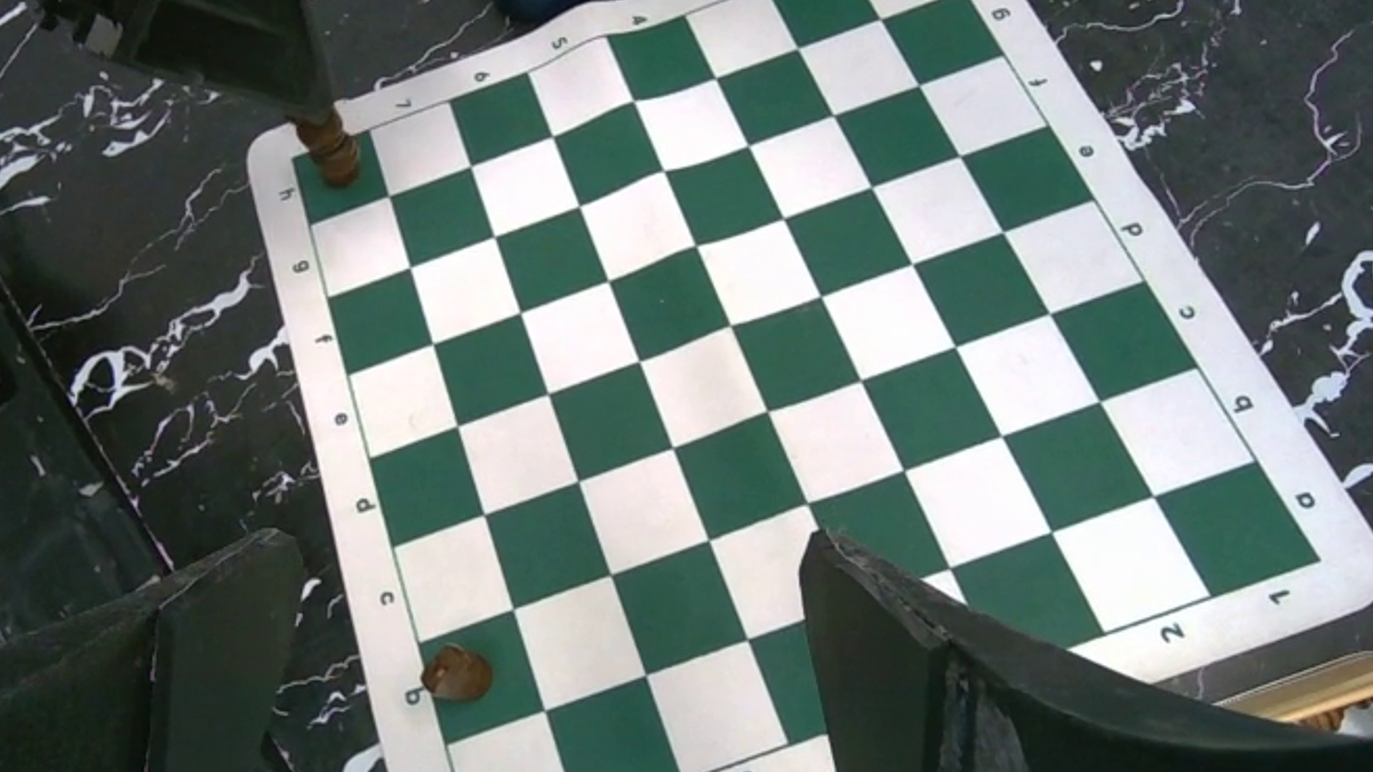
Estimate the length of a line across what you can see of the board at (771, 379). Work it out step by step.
True size ≈ 33.3 cm
Edge pixels: (337, 534), (1176, 235)
Apparent size = √((1176 - 337)² + (534 - 235)²) = 891 px
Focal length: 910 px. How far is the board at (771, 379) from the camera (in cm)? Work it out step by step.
Depth = focal length · true size / apparent size = 910 · 33.3 / 891 = 34.0 cm
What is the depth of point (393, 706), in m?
0.32
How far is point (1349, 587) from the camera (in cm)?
29.0
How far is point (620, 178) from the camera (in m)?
0.37
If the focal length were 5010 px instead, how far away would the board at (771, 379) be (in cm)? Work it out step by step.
Depth = focal length · true size / apparent size = 5010 · 33.3 / 891 = 187.2 cm
